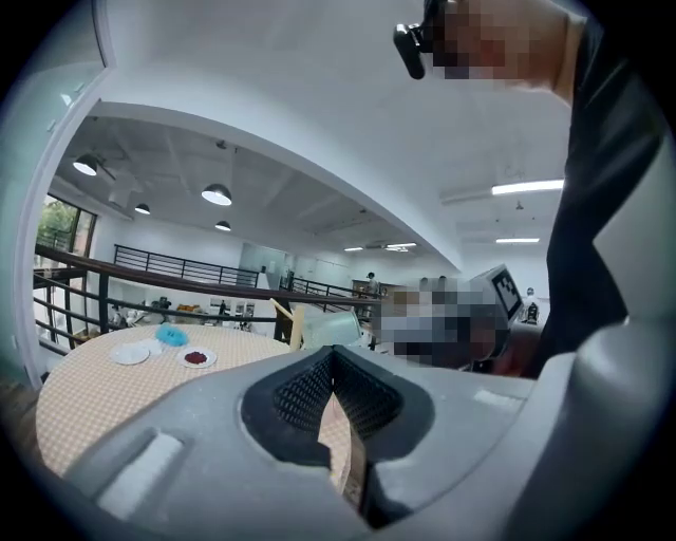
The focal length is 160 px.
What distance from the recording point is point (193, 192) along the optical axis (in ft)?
13.839

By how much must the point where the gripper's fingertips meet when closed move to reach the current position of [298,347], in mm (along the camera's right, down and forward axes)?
(-80, 111, 194)

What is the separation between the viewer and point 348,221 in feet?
18.715

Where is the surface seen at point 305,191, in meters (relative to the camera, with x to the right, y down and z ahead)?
(-0.796, -2.194, 4.323)

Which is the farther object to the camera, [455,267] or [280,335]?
[455,267]

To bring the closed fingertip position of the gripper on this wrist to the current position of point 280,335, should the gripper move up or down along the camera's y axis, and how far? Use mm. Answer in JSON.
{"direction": "down", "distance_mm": 507}

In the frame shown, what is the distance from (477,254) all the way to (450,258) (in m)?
1.917

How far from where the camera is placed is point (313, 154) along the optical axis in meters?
1.297

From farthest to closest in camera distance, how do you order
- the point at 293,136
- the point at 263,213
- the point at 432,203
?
the point at 263,213 > the point at 432,203 > the point at 293,136

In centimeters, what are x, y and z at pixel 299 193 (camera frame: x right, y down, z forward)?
(-101.9, -221.9, 449.6)

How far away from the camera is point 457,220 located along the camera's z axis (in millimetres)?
3934

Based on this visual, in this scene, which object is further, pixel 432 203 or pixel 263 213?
pixel 263 213

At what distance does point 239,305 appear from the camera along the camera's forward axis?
6.140 meters

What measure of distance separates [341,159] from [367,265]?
6.088m

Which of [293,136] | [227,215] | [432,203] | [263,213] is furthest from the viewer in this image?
[263,213]

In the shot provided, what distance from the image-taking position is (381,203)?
6.181 feet

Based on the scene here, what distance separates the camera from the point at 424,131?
1.784 m

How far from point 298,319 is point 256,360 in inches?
19.35

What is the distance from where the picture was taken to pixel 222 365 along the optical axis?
48.6 centimetres

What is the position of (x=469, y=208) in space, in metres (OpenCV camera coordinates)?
(3.547, -1.538, 3.279)

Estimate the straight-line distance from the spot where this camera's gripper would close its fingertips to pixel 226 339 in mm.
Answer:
863

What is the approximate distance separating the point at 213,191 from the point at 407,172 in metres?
3.209

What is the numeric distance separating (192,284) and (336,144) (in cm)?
184.2

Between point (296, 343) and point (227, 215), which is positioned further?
point (227, 215)

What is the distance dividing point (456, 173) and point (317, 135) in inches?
112.02

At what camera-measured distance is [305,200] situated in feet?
15.780

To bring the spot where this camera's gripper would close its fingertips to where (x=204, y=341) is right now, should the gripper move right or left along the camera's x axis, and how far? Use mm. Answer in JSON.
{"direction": "left", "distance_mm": 618}
